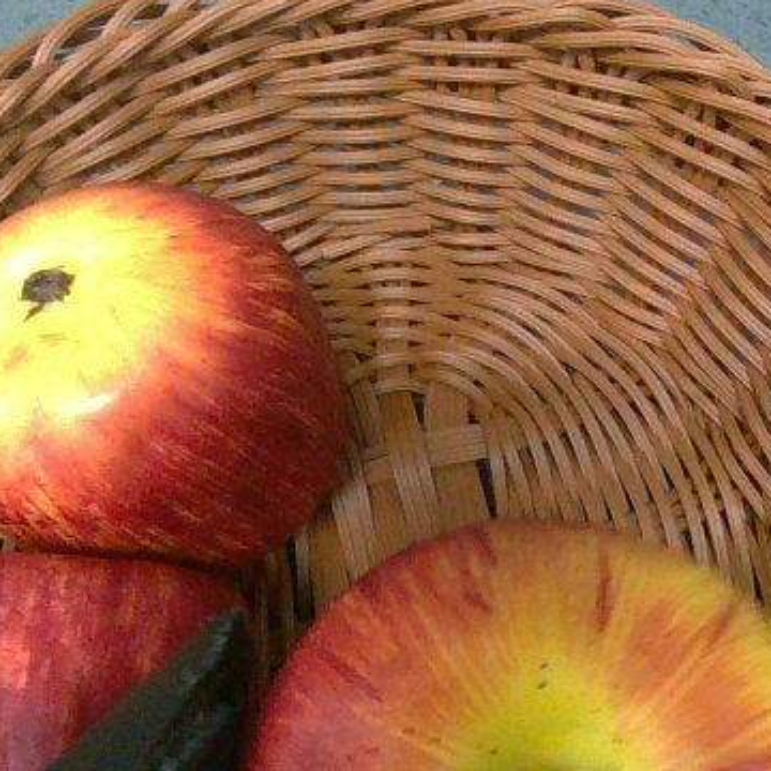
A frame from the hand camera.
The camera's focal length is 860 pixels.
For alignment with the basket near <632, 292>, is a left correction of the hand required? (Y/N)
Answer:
N
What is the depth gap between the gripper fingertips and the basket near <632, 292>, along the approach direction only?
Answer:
0.115 m
